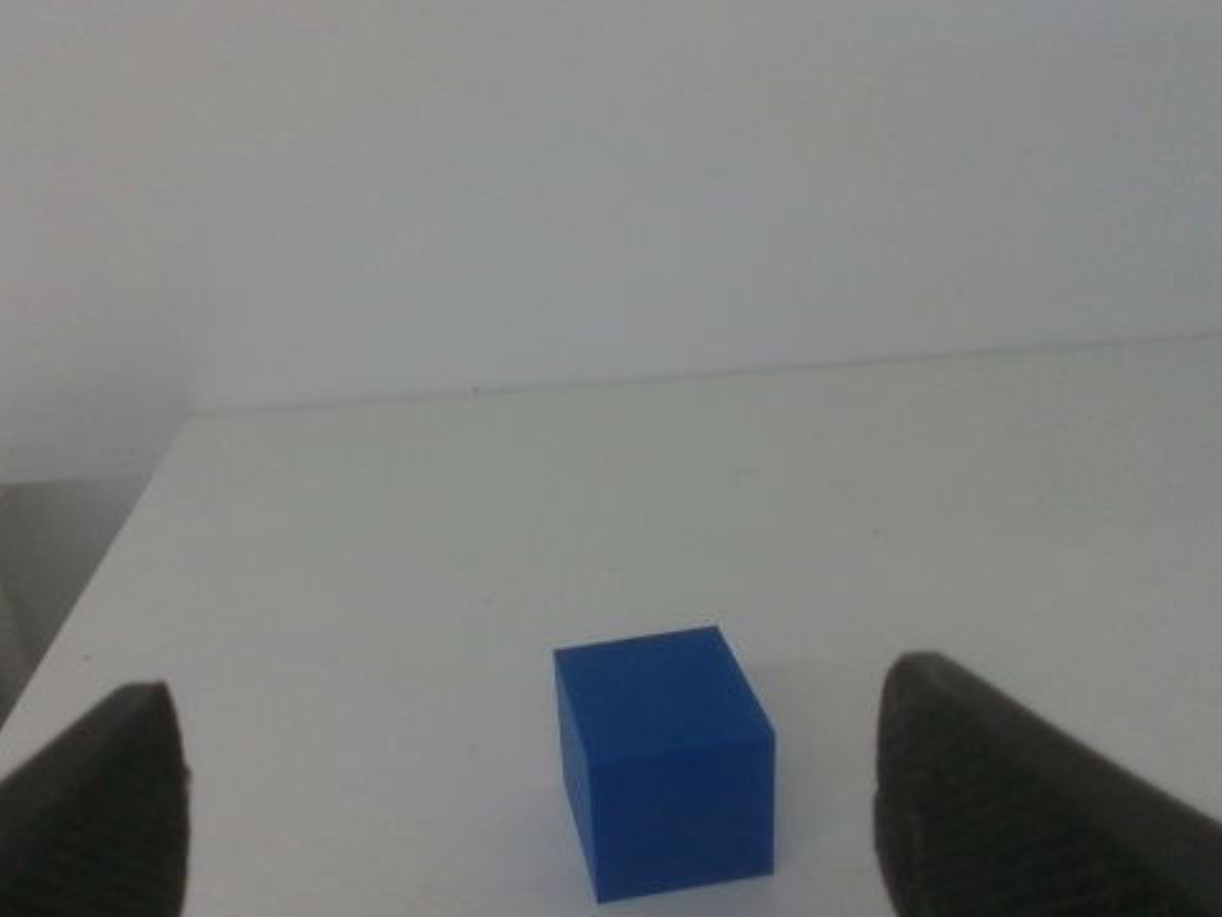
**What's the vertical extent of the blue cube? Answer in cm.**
It's 5.6 cm tall.

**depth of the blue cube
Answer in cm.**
It's 29.1 cm away.

